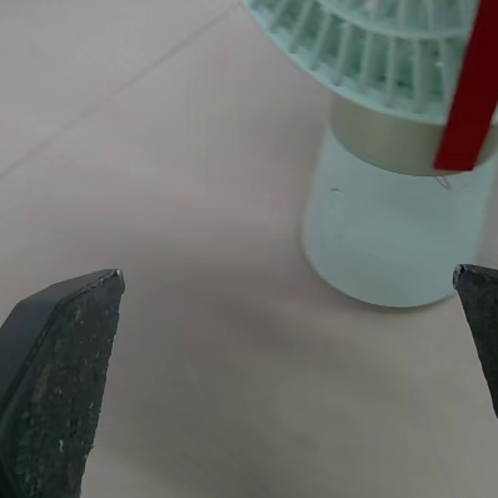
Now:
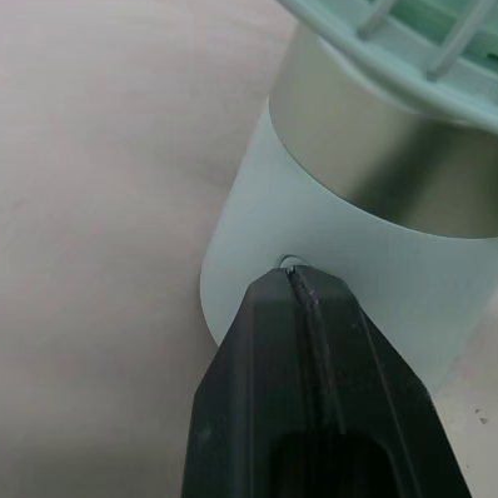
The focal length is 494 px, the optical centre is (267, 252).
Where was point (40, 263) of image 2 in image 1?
[297, 196]
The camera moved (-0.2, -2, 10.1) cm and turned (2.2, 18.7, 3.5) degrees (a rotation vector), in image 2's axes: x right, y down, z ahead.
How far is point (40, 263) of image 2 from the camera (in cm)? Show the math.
Same point in image 1: (297, 196)
Lens distortion: small
With the camera's turn undone = (297, 196) rotated by (-2.2, -18.7, -3.5) degrees = (130, 217)
Parallax in x = 130 - 40 = 90 px
Pixels from centre = 130 - 267 = -137 px
Depth = (focal length * move right - pixels from centre * move ahead) / parallax = (494 * (-0.2) - (-137) * 10.1) / 90 = (-98.8 - (-1383.7)) / 90 = 1284.9 / 90 = 14.3 cm
